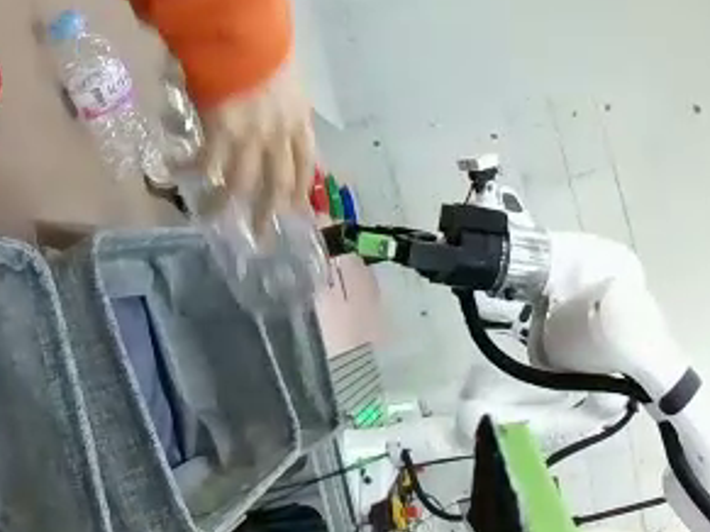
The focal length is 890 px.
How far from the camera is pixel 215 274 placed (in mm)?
826

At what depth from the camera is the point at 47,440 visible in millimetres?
486

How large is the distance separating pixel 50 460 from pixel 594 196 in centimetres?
317.4

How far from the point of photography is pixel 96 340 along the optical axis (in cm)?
54.1

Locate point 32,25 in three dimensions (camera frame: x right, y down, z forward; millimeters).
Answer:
(-278, -212, 720)

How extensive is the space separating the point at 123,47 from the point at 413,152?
271.3 cm

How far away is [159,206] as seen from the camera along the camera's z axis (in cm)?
91.9

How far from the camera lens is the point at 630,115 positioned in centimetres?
338.0

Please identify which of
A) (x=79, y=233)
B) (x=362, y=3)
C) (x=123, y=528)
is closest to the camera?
(x=123, y=528)

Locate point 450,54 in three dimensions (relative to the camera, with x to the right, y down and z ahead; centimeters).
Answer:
(40.1, -84.7, 352.5)

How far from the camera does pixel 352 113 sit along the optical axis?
3623 mm

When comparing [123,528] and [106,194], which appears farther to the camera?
[106,194]

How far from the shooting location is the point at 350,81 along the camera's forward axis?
361.7 cm

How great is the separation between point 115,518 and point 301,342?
0.633m

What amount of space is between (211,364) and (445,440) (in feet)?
4.881

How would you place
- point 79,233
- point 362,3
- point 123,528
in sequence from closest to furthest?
point 123,528 → point 79,233 → point 362,3

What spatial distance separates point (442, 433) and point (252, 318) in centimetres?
153.0

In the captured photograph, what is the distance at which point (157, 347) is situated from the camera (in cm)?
81.1

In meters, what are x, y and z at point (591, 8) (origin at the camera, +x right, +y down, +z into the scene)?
(0.974, -1.008, 3.383)

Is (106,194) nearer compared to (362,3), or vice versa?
(106,194)

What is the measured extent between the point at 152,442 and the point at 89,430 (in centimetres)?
6.0

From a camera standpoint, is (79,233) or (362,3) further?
(362,3)

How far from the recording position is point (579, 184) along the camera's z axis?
3.441 m
